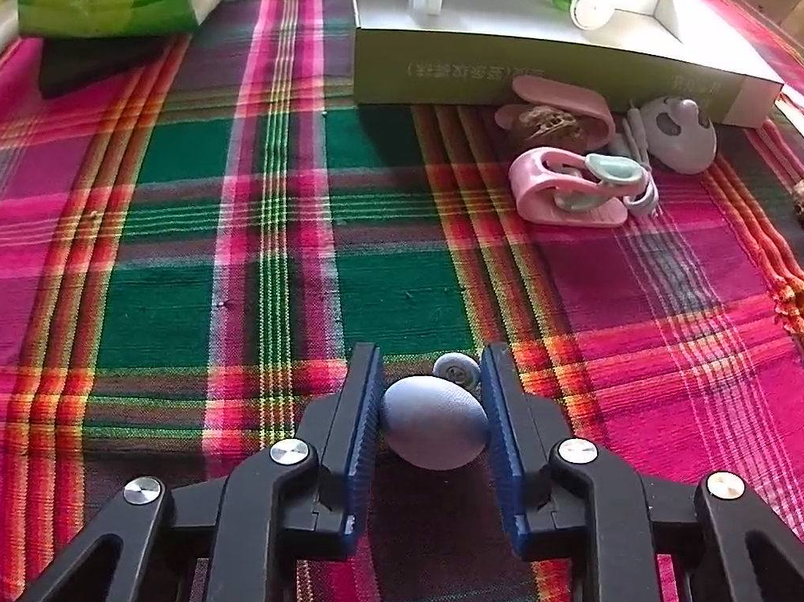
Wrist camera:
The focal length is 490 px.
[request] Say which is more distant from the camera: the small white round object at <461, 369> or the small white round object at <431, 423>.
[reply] The small white round object at <461, 369>
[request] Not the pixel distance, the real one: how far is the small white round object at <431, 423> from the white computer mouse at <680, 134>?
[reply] Around 172 millimetres
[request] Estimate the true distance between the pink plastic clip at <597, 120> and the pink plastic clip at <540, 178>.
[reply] Around 57 millimetres
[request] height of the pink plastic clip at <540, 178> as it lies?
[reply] Around 22 millimetres
